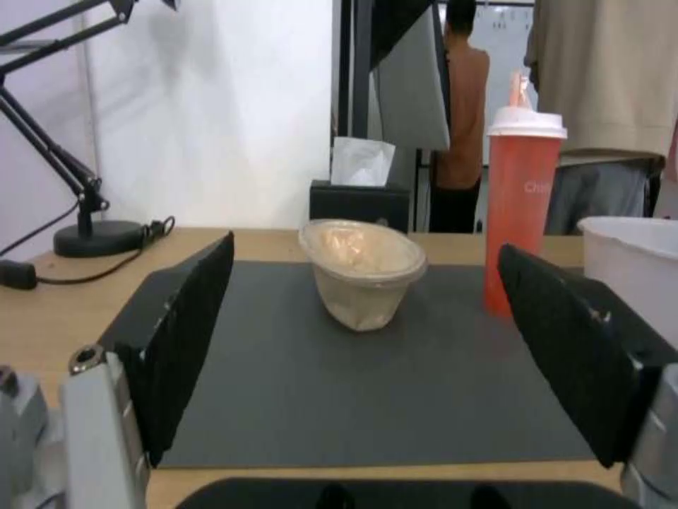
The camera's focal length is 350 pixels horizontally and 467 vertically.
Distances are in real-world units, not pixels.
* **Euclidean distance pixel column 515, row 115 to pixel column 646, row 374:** 14.5 in
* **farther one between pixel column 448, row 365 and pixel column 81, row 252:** pixel column 81, row 252
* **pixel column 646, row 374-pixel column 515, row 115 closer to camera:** pixel column 646, row 374
